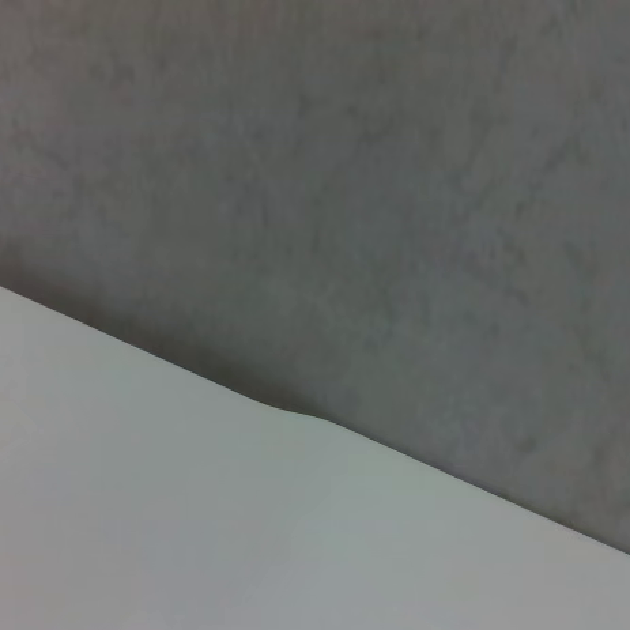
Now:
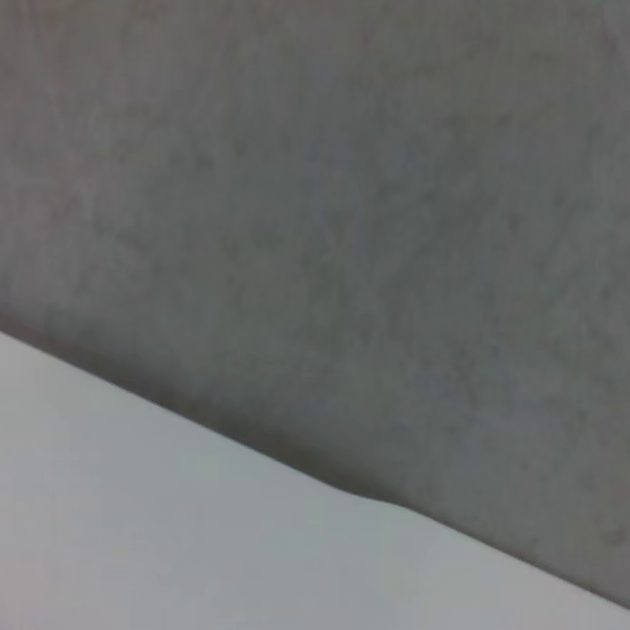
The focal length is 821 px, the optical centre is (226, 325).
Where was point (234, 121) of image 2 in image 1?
[156, 28]
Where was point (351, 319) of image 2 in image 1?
[274, 234]
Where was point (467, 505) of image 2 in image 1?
[383, 416]
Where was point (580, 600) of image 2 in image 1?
[486, 504]
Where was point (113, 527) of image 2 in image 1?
[25, 433]
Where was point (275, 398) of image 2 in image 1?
[199, 314]
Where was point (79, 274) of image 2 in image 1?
[0, 188]
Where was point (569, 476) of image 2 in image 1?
[479, 386]
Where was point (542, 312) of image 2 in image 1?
[457, 225]
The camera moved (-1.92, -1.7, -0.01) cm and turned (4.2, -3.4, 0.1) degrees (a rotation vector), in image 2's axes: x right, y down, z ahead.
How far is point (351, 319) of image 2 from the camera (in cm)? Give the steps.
Same point in image 1: (274, 234)
Lens distortion: small
Without the rotation = (274, 234) rotated by (-4.2, 3.4, -0.1) degrees = (323, 294)
Disparity in x = 323 - 351 = -28 px
Pixels from centre = 323 - 226 = 97 px
Depth = (focal length * move right - pixels from centre * move ahead) / disparity = (821 * (-1.92) - 97 * (-0.01)) / (-28) = (-1576.32 - (-0.97)) / (-28) = -1575.35 / (-28) = 56.3 cm
